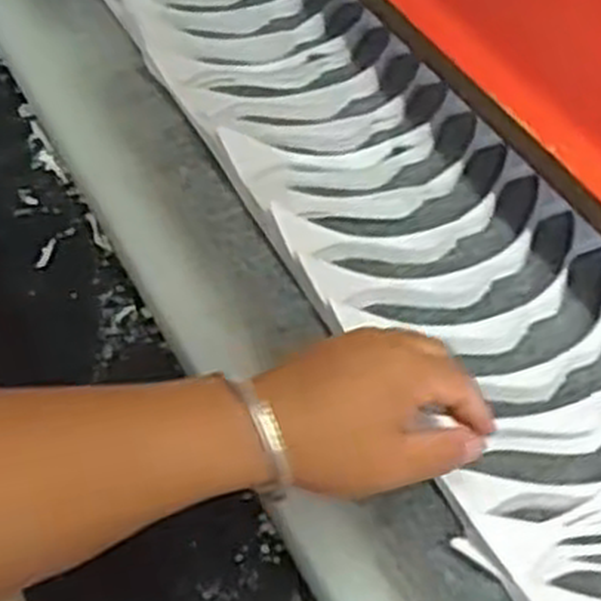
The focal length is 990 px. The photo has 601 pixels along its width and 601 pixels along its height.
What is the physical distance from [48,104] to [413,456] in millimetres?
449

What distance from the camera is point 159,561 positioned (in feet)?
1.829

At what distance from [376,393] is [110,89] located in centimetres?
40.2

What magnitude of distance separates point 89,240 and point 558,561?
0.376m

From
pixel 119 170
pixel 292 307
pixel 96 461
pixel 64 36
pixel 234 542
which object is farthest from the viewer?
pixel 64 36

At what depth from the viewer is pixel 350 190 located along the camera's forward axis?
0.696 meters

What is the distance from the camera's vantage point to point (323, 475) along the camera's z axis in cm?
47.8

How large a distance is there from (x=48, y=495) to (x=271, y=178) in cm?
32.9

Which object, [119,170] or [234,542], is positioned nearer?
[234,542]

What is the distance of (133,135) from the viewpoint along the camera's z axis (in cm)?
73.0

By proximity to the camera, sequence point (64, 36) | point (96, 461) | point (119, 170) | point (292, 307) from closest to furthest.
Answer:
point (96, 461), point (292, 307), point (119, 170), point (64, 36)

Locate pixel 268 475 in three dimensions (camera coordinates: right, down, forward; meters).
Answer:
(-0.015, 0.079, 0.460)

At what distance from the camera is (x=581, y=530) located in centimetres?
55.1

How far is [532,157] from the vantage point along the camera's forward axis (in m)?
0.632

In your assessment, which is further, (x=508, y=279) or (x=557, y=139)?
(x=557, y=139)

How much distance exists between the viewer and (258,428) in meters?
0.458

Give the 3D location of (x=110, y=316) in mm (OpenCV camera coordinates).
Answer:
(-128, 9, 664)

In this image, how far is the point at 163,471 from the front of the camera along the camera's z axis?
43.8 centimetres

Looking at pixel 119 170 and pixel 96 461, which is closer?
pixel 96 461

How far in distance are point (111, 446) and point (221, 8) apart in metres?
0.496

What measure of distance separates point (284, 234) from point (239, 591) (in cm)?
22.1

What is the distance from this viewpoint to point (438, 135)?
73.7 cm

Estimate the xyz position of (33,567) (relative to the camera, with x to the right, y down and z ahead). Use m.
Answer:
(-0.111, 0.109, 0.419)
